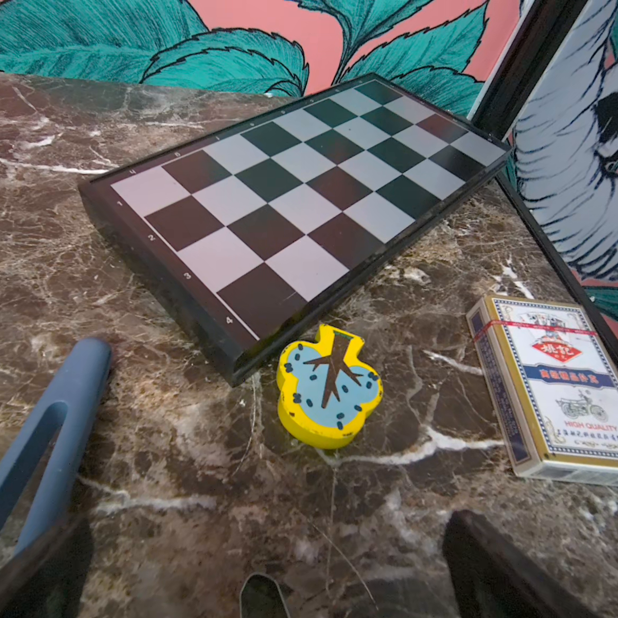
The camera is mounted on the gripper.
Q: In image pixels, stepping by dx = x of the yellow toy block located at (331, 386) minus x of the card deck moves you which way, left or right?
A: left
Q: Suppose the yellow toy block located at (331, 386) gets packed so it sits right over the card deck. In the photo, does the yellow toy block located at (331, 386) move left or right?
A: right
